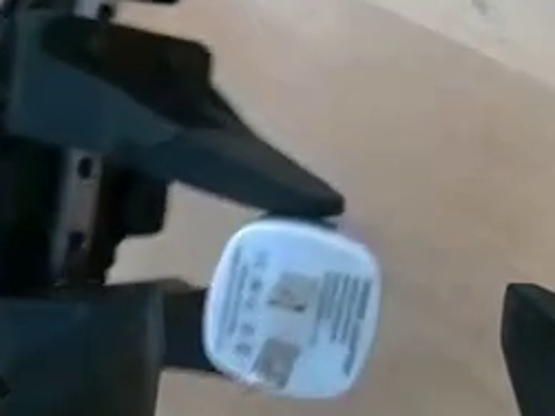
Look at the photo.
How far does pixel (34, 264) lie from the point of view of this shot, in millimeters?

193

Estimate the camera's range to pixel (197, 359). (in millimeters)

161

pixel (109, 147) or pixel (458, 253) nearer to camera

pixel (109, 147)

